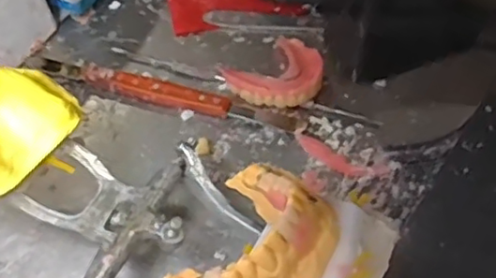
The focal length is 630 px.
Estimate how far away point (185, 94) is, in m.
0.355
